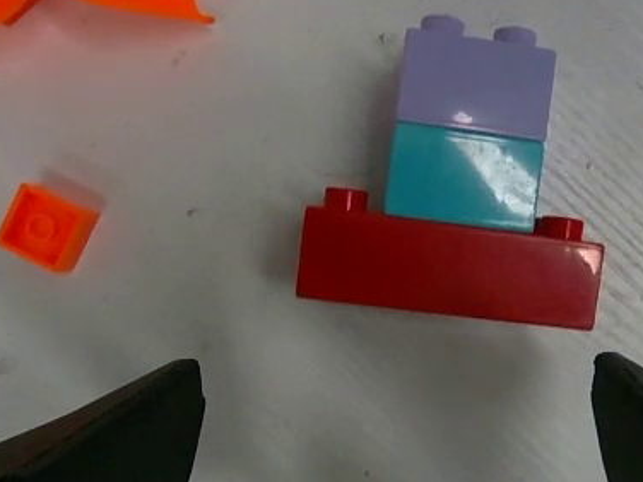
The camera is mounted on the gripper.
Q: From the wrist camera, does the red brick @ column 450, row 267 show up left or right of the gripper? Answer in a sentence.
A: Relative to the gripper, the red brick @ column 450, row 267 is on the right.
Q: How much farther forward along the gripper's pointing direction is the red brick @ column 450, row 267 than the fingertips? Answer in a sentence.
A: The gripper's remaining advance to be level with the red brick @ column 450, row 267 is 0.013 m.
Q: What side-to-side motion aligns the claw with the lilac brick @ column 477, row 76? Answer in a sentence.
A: The lateral offset of the lilac brick @ column 477, row 76 from the gripper fingertips is 0.017 m right.
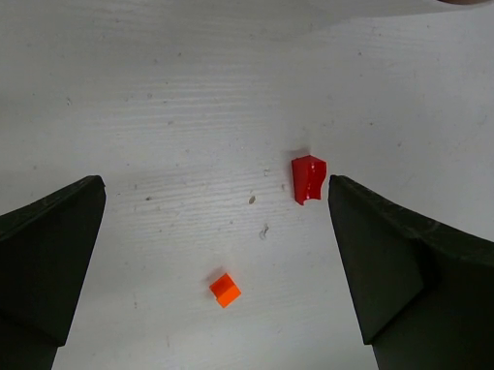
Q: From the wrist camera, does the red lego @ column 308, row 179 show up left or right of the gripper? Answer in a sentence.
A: Relative to the gripper, the red lego @ column 308, row 179 is on the right.
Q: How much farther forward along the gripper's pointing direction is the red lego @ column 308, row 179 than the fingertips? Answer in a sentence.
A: The gripper's remaining advance to be level with the red lego @ column 308, row 179 is 0.060 m.
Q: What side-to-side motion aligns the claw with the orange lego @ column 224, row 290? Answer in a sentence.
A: The lateral offset of the orange lego @ column 224, row 290 from the gripper fingertips is 0.003 m right.
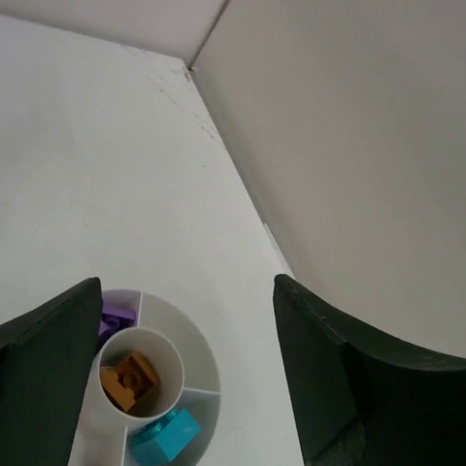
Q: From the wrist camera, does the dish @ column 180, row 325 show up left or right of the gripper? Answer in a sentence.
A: Relative to the gripper, the dish @ column 180, row 325 is on the left.
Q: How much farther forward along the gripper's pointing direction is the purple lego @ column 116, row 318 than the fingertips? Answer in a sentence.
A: The gripper's remaining advance to be level with the purple lego @ column 116, row 318 is 0.067 m.
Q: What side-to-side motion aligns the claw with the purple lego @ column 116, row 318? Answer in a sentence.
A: The lateral offset of the purple lego @ column 116, row 318 from the gripper fingertips is 0.062 m left.
